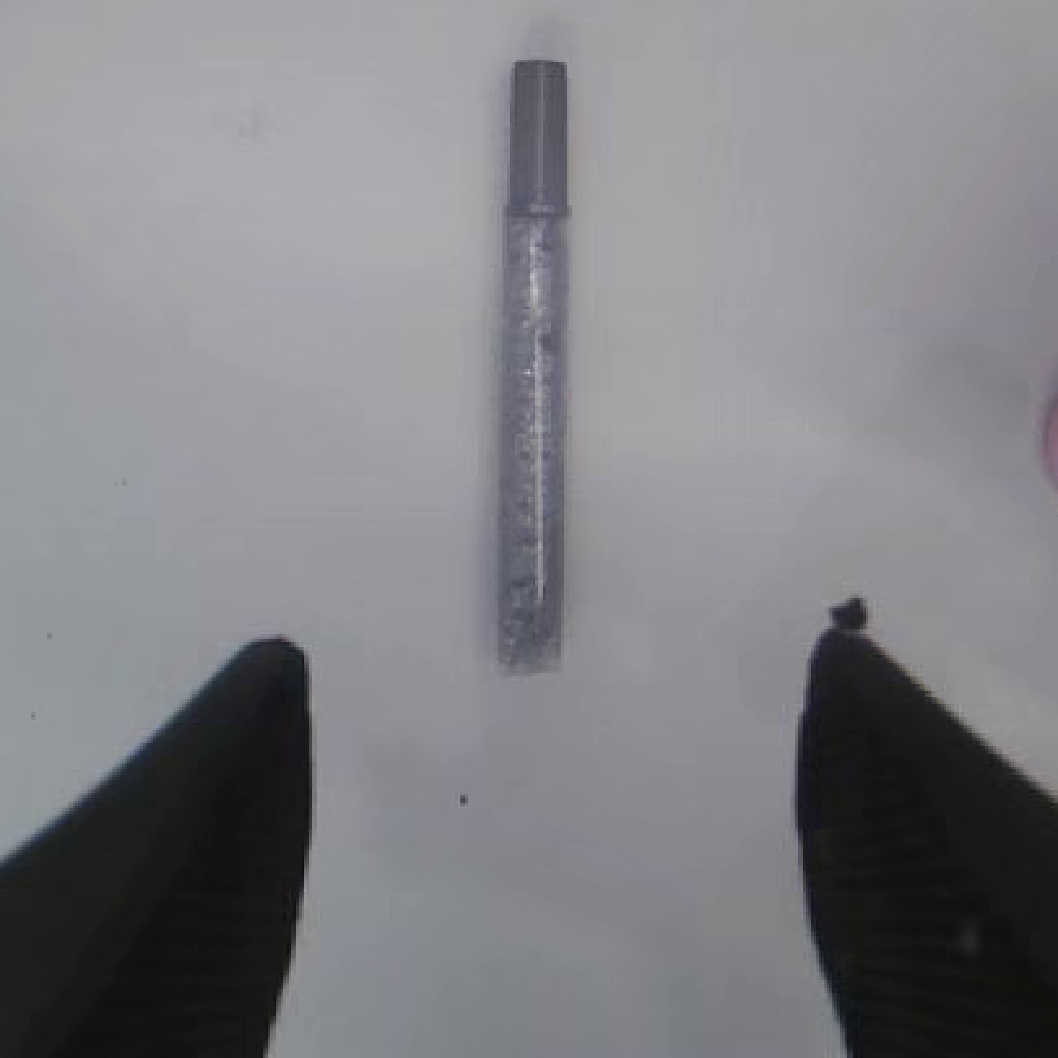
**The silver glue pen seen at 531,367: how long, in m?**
I'd put the silver glue pen seen at 531,367 at 0.127 metres.

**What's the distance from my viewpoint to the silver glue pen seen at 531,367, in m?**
I'd estimate 0.265 metres.

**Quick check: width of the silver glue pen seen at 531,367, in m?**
My estimate is 0.014 metres.

